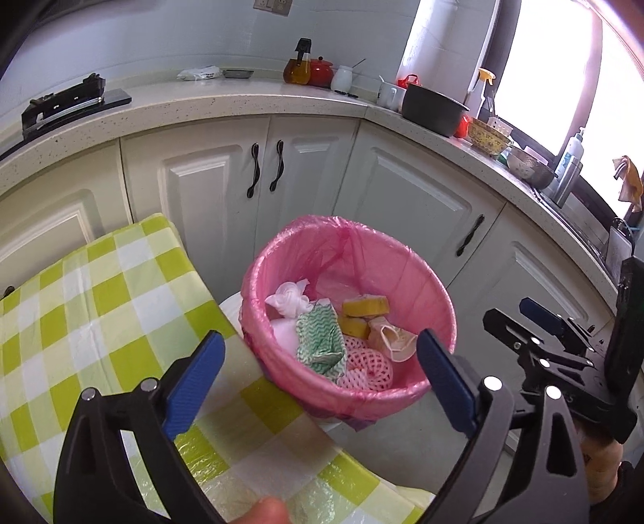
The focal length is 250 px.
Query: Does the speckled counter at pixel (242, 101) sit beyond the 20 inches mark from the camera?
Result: no
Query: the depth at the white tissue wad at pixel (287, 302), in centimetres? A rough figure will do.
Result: roughly 31 centimetres
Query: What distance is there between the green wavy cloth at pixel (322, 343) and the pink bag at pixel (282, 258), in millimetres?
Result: roughly 117 millimetres
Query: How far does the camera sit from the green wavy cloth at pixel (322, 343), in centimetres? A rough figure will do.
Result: roughly 30 centimetres
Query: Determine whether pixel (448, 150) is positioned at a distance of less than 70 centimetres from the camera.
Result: yes
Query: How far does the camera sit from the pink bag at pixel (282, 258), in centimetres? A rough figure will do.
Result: roughly 30 centimetres
